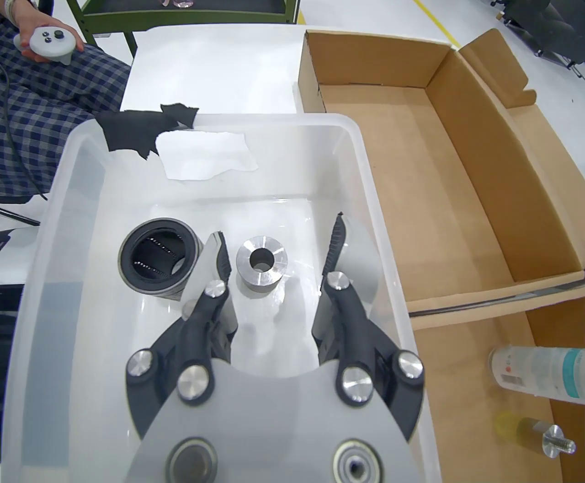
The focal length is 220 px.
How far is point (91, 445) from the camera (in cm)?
15.0
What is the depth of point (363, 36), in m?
0.253
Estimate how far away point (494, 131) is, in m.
0.235
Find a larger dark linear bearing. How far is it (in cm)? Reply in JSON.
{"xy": [159, 254], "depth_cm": 17.1}
